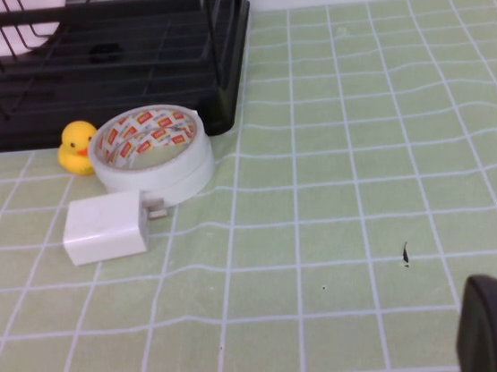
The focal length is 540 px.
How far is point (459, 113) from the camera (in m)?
0.469
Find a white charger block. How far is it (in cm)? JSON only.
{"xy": [108, 224], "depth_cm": 37.5}
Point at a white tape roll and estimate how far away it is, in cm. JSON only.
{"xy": [138, 134], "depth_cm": 46.8}
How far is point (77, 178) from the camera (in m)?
0.442
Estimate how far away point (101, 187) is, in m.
0.432
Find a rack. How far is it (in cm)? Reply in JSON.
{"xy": [140, 45], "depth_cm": 57.9}
